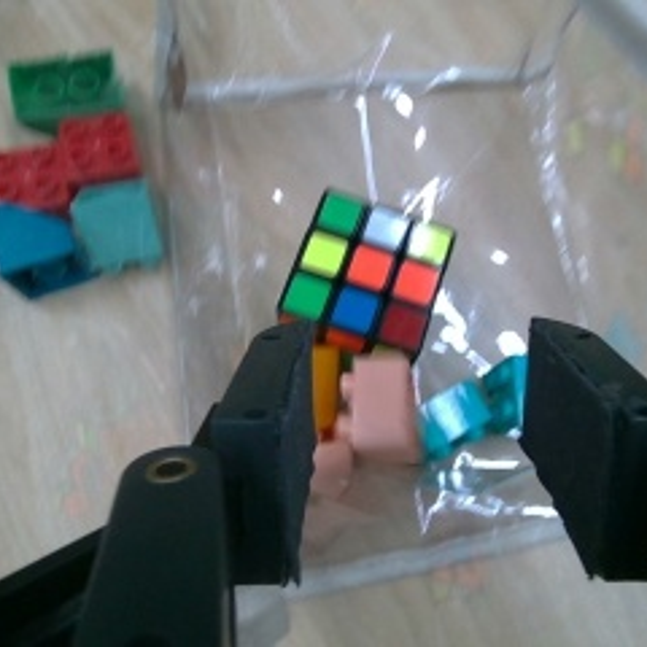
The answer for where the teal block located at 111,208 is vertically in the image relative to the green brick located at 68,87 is down.
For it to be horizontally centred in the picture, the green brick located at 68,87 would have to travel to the right.
